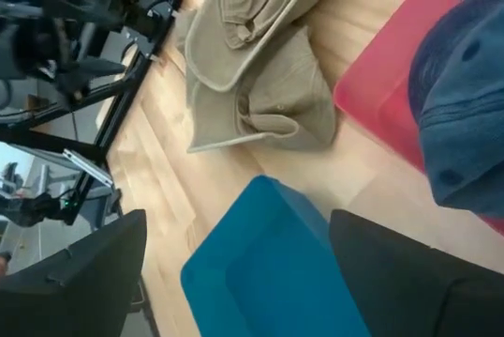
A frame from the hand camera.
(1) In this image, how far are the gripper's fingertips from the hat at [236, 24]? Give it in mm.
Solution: The fingertips are 398 mm from the hat at [236, 24].
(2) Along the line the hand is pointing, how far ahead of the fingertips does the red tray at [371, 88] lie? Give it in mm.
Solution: 197 mm forward.
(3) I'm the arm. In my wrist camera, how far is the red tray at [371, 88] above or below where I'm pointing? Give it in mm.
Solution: You need 29 mm up.
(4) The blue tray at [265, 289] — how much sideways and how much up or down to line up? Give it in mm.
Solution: Correction is 54 mm to the right and 207 mm down.
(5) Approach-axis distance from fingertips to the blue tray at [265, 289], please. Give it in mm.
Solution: Around 199 mm forward.
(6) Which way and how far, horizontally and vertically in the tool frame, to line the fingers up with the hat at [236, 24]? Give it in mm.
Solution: In the gripper frame, pointing the fingers straight at the hat at [236, 24] calls for a shift of 24 mm to the right and 100 mm up.
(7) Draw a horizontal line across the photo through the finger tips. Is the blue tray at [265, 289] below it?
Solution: Yes.
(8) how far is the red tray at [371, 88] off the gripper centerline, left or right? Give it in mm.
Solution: For the red tray at [371, 88]: 139 mm to the right.
